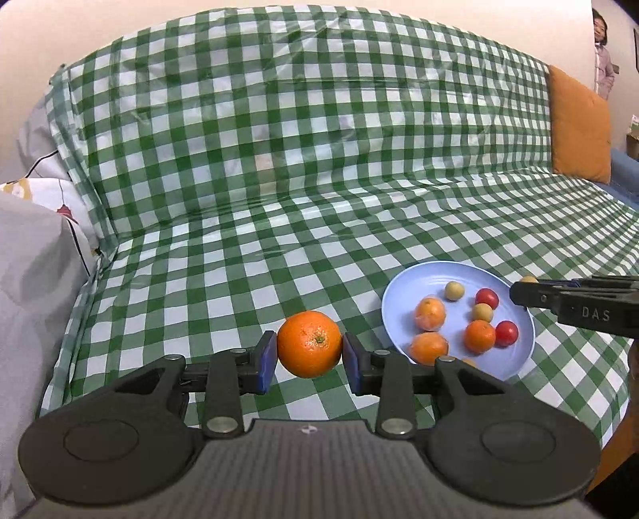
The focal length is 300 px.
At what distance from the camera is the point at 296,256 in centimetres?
45.0

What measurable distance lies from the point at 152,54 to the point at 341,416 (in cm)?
65.1

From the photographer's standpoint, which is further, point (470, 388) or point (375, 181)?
point (375, 181)

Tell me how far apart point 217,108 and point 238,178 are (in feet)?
0.48

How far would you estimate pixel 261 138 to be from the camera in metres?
0.53

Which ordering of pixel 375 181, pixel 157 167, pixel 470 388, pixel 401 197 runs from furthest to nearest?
pixel 375 181 → pixel 401 197 → pixel 157 167 → pixel 470 388

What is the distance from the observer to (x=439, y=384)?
83mm

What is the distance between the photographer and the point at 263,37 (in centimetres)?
44.4

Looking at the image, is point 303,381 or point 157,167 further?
point 157,167

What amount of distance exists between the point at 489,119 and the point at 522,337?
0.66m

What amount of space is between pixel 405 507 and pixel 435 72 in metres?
0.79

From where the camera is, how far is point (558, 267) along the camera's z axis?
392mm

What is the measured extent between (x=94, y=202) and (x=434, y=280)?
1.896 ft

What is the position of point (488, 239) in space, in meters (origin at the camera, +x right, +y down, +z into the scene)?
(0.316, -0.049, 0.466)

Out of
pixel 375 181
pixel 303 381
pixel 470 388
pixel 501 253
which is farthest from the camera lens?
pixel 375 181

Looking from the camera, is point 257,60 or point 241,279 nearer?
point 241,279

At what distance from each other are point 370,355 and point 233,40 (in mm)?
588

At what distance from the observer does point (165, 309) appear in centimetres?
36.6

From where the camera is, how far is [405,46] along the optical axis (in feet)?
1.73

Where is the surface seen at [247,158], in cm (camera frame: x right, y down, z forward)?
(-12.5, -20.8, 53.9)

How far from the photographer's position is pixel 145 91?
41.8 cm

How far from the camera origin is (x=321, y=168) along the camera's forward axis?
59.1cm

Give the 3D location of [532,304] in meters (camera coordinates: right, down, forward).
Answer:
(0.169, 0.029, 0.180)
